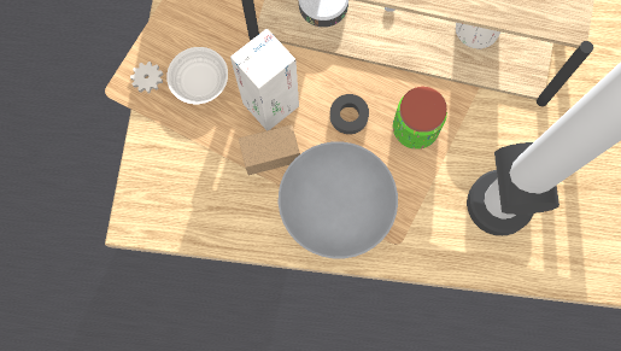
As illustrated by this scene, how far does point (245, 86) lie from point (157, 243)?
29.1 centimetres

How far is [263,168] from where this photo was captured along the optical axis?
1194 mm

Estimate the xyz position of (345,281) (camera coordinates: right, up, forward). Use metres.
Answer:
(0.085, -0.258, 1.840)

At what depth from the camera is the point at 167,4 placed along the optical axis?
129.2 centimetres

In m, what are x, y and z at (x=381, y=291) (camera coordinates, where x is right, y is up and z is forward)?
(0.172, -0.280, 1.833)

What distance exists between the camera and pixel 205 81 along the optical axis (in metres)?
1.250

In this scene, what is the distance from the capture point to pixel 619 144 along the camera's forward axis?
1222 mm

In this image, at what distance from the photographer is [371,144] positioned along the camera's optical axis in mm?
1224

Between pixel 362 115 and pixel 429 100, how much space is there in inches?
4.96

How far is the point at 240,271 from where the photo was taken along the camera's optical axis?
1848mm

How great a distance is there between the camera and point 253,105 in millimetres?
1168

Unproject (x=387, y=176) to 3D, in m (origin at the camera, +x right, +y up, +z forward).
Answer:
(0.120, -0.002, 1.166)

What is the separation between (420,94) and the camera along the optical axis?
114.1cm

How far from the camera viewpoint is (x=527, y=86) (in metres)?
1.237

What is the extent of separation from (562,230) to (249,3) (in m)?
0.604
